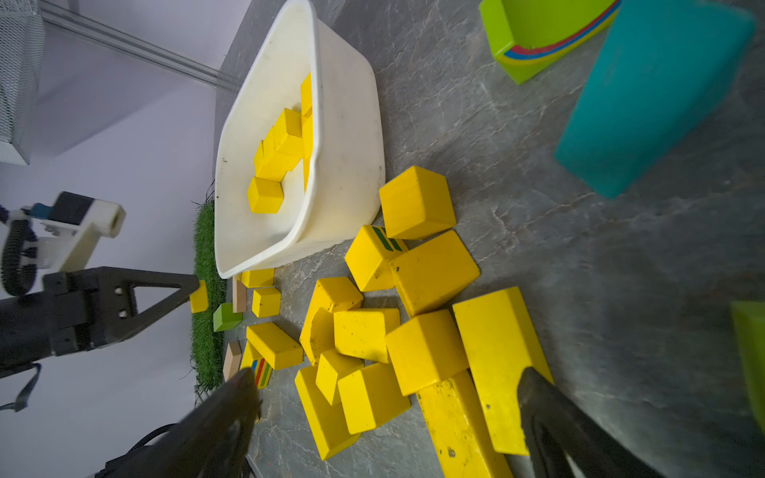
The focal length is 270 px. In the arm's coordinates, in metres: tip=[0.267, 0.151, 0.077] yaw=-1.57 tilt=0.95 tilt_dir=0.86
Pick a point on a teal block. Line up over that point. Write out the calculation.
Teal block: at (653, 95)
Spot straight below the gripper: (464, 352)
Offset right in the image ~ 0.071 m
Offset up in the image ~ 0.087 m
Image right, in the arm's axes = (cos(yaw), sin(yaw)) = (cos(-1.57), sin(-1.57)) = (0.001, -1.000)
Image up, in the arm's axes = (-sin(yaw), cos(yaw)) = (1.000, 0.001)
Move = offset right * image right + offset up * image up = 0.071 * (0.001, -1.000) + 0.087 * (1.000, 0.001) = (0.087, -0.071) m
Target = tip + move = (0.267, 0.151) + (0.087, -0.071) = (0.354, 0.080) m
Distance to move = sqrt(0.087**2 + (-0.071)**2) = 0.112 m
Lined up already (within 0.02 m)? 0.112 >= 0.02, so no
